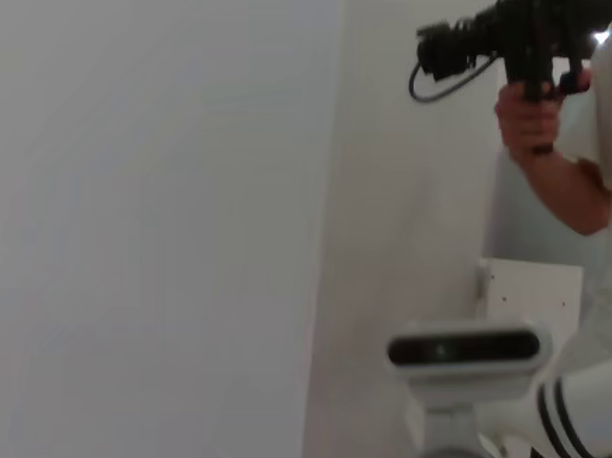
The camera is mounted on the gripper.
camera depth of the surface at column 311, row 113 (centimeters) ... 80.8
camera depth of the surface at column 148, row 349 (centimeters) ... 77.5
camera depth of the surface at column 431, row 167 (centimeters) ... 162.4
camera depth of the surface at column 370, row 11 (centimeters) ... 164.2
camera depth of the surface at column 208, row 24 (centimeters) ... 80.9
